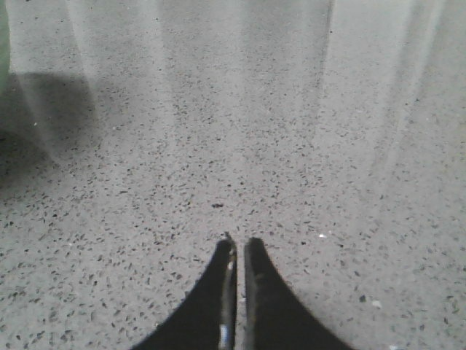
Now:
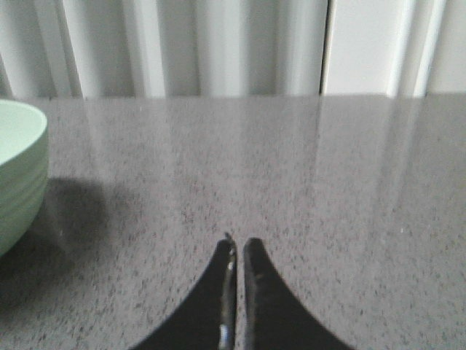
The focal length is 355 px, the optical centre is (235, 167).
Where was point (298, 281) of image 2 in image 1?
[306, 167]
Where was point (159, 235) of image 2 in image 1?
[147, 125]
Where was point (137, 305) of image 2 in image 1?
[122, 191]
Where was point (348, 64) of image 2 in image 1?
out of view
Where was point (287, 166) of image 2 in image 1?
[294, 59]
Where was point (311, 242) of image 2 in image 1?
[322, 130]
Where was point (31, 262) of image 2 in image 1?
[1, 150]
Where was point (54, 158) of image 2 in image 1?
[30, 54]
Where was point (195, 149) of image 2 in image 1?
[189, 45]
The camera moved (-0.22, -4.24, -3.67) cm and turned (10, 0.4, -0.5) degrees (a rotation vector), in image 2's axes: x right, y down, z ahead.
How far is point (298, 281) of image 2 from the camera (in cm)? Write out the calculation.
Match in image 1: (306, 167)
Lens distortion: small
Without the rotation = (306, 167) rotated by (-10, -0.4, 0.5) degrees = (304, 230)
Parallax in y = 230 - 281 = -51 px
Pixels from centre = 230 - 167 = 63 px
Depth = (focal length * move down - pixels from centre * move ahead) / parallax = (355 * (-4.24) - 63 * (-3.67)) / (-51) = (-1505.2 - (-231.21)) / (-51) = -1273.99 / (-51) = 25.0 cm
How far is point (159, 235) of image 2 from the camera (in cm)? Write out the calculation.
Match in image 1: (147, 125)
Lens distortion: small
Without the rotation = (147, 125) rotated by (-10, -0.4, 0.5) degrees = (145, 186)
Parallax in y = 186 - 235 = -49 px
Pixels from centre = 186 - 167 = 19 px
Depth = (focal length * move down - pixels from centre * move ahead) / parallax = (355 * (-4.24) - 19 * (-3.67)) / (-49) = (-1505.2 - (-69.73)) / (-49) = -1435.47 / (-49) = 29.3 cm
